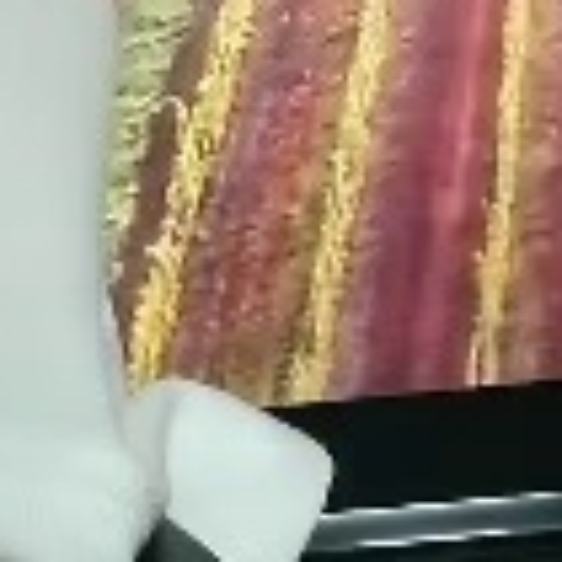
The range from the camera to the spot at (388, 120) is 382 millimeters.
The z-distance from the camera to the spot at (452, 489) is 399 millimeters.
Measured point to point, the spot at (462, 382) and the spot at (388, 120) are 84 millimeters apart.
